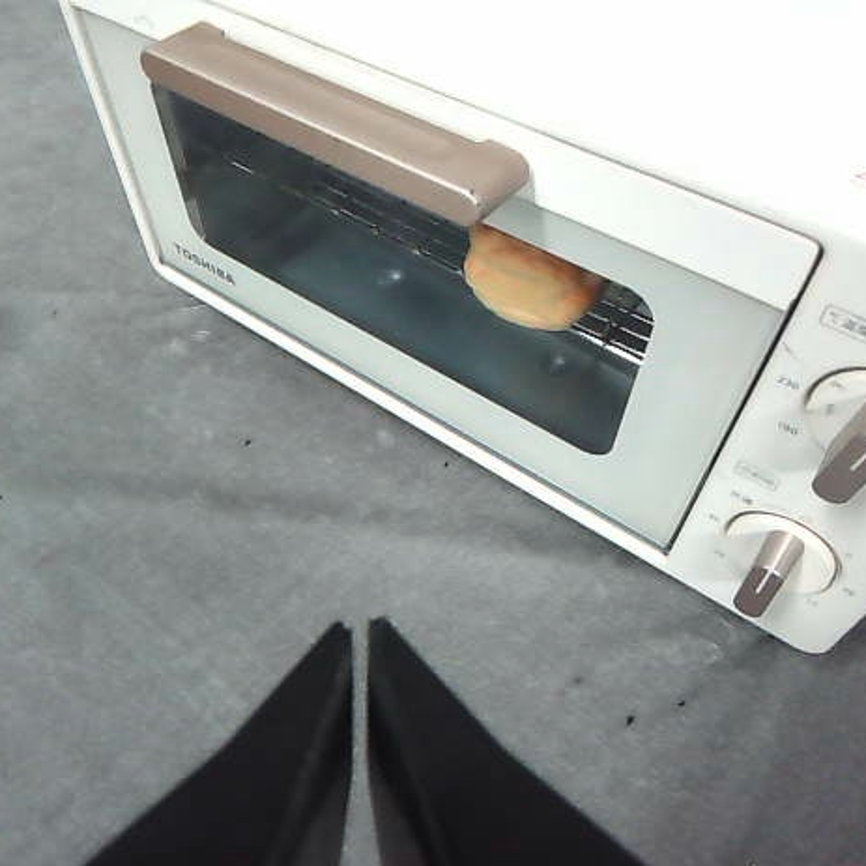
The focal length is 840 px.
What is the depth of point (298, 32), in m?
0.269
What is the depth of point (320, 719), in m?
0.091
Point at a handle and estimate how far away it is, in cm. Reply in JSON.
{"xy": [455, 176], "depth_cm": 23.0}
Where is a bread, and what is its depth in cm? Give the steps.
Position in the image: (520, 281)
Endpoints: (466, 258), (584, 311)
Apparent size = sqrt((584 - 466)^2 + (311 - 258)^2) = 129 px
Physical size: about 4.9 cm
Distance from the camera = focal length * physical size / apparent size = 840 * 4.9 / 129 = 31.9 cm
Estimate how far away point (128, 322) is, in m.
0.472
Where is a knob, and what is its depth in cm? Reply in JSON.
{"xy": [779, 556], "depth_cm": 27.1}
